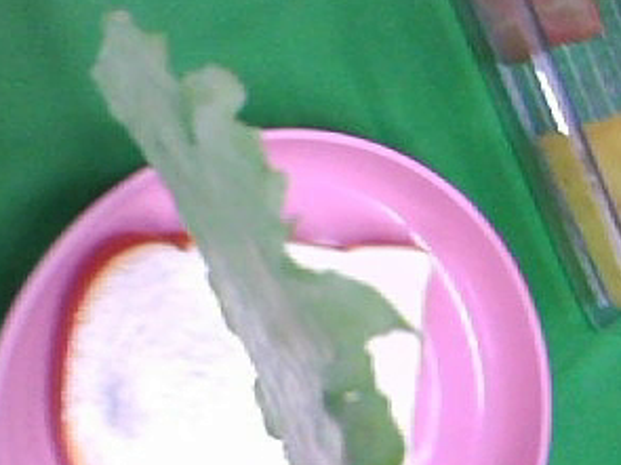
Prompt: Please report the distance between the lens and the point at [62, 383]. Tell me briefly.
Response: I'd estimate 13.2 inches.

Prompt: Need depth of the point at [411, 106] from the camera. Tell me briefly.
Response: The depth is 16.5 inches.

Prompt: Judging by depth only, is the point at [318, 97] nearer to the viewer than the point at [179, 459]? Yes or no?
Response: No

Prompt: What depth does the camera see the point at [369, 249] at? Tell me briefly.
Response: I'd estimate 15.0 inches.

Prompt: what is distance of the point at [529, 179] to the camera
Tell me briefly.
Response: Depth: 17.2 inches.

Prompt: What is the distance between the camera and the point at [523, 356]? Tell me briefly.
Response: The camera is 15.7 inches from the point at [523, 356].

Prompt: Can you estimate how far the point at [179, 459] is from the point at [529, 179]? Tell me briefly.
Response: My estimate is 7.5 inches.

